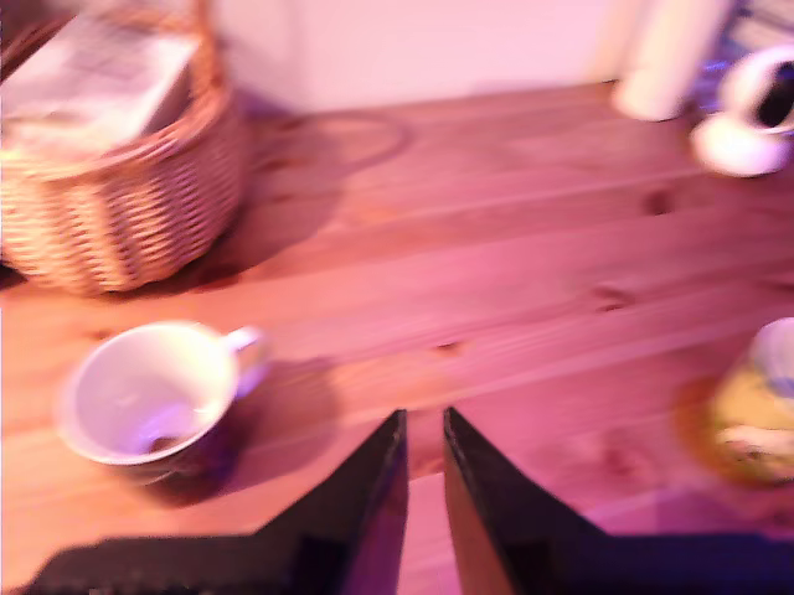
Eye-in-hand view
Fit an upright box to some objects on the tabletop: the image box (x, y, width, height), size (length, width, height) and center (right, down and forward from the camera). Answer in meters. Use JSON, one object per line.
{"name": "white mug", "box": [57, 321, 212, 162], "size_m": [0.127, 0.083, 0.080], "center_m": [-0.116, 0.062, 0.333]}

